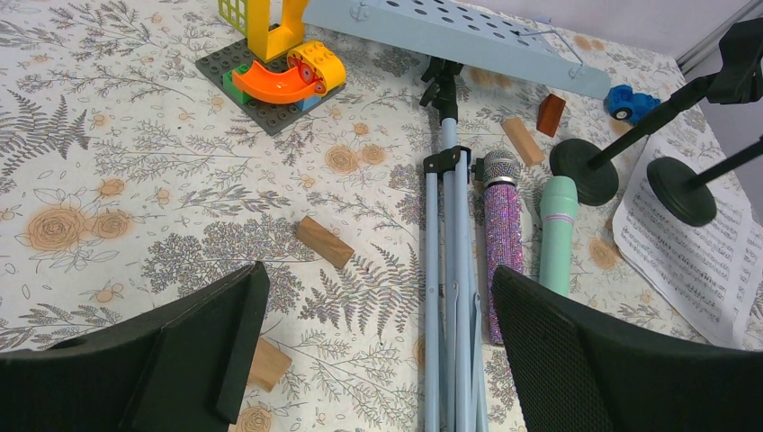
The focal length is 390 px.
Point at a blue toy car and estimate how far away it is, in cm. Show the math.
Pixel: (629, 105)
Edge pixels: (624, 119), (636, 93)
Apparent size = √((636 − 624)² + (119 − 93)²) = 29 px
True size ≈ 5.0 cm
Distance from the camera = focal length × true size ÷ apparent size = 390 × 5.0 ÷ 29 = 67.2 cm
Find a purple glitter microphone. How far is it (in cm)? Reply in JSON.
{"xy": [501, 170], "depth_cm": 46.7}
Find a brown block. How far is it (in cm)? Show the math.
Pixel: (313, 234)
Edge pixels: (299, 224), (347, 260)
Apparent size = √((347 − 299)² + (260 − 224)²) = 60 px
True size ≈ 5.9 cm
Distance from the camera = focal length × true size ÷ apparent size = 390 × 5.9 ÷ 60 = 38.4 cm
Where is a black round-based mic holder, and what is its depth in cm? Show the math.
Pixel: (687, 202)
Edge pixels: (654, 160), (709, 222)
Apparent size = √((709 − 654)² + (222 − 160)²) = 83 px
True size ≈ 10.9 cm
Distance from the camera = focal length × true size ÷ apparent size = 390 × 10.9 ÷ 83 = 51.2 cm
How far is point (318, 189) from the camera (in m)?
0.43
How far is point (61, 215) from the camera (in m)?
0.34
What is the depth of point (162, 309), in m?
0.10
